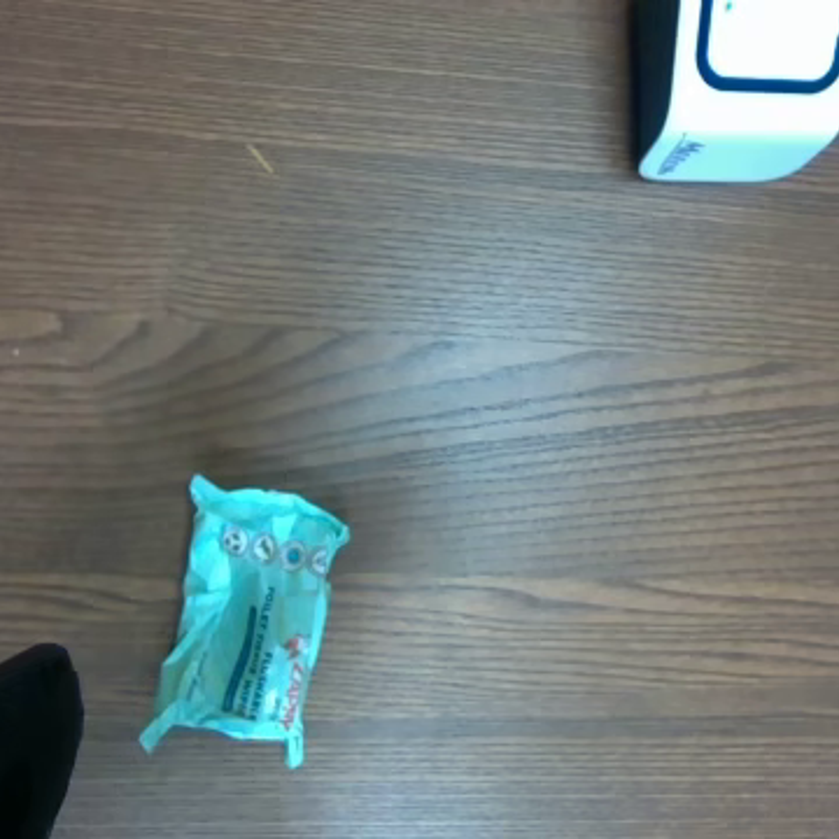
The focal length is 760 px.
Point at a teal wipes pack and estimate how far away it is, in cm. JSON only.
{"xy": [266, 537], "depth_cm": 35.1}
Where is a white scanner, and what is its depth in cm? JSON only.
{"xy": [742, 61], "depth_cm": 33.7}
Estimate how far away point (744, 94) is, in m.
0.34
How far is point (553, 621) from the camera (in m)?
0.39
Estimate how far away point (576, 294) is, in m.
0.40
